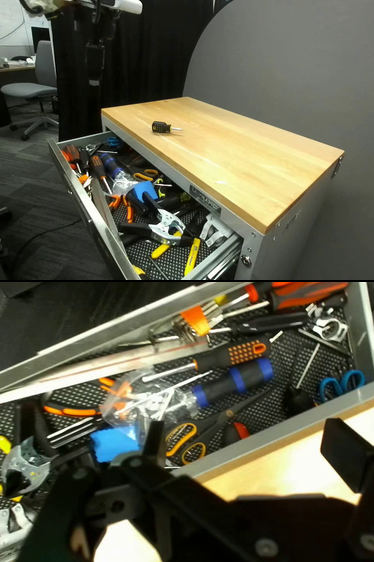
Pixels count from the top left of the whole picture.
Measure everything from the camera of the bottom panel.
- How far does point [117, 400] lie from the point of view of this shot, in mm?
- 428 mm
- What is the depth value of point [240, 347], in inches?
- 16.5 in
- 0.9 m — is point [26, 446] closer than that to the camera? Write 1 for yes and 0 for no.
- 1
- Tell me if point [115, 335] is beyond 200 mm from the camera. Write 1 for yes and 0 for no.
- 1
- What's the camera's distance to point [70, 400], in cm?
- 43.0 cm
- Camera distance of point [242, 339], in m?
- 0.423 m
